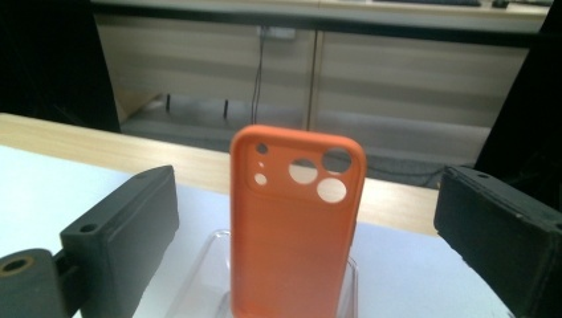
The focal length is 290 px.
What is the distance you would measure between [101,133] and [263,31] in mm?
948

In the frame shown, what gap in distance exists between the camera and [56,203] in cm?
31.2

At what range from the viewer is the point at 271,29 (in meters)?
1.23

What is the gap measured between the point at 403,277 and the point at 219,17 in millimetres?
885

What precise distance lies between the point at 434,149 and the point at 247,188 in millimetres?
1722

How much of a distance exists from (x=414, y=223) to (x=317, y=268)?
19.5 cm

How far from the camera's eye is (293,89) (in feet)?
4.54

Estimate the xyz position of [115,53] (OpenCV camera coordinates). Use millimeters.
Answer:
(-825, -533, 1437)

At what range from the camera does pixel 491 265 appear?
2.95 inches

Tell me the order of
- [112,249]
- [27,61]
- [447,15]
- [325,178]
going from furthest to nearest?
[27,61] → [447,15] → [325,178] → [112,249]

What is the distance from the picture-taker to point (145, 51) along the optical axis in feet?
4.59

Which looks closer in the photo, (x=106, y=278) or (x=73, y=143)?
(x=106, y=278)

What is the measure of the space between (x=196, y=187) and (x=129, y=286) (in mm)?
312

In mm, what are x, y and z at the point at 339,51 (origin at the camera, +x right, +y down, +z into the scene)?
(260, -469, 1240)

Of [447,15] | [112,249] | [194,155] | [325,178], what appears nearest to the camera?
[112,249]

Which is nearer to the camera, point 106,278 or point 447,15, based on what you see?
point 106,278

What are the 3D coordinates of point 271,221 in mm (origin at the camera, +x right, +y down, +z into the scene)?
(-6, 39, 181)

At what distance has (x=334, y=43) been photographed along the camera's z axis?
122.4cm

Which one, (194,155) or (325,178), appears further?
(194,155)

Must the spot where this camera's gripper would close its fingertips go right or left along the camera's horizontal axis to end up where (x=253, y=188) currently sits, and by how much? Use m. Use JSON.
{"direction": "left", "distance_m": 0.025}

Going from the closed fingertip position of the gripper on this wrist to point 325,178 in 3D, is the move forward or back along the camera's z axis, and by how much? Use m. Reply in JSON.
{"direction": "forward", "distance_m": 0.051}

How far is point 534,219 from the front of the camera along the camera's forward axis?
64 millimetres

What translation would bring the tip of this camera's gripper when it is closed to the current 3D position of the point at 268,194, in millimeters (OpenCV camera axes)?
(-16, 13, 62)

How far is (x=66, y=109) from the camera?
4.280 ft

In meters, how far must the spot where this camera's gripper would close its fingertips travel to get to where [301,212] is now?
0.07

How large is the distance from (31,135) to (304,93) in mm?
1102

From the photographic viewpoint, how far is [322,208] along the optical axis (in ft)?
0.56
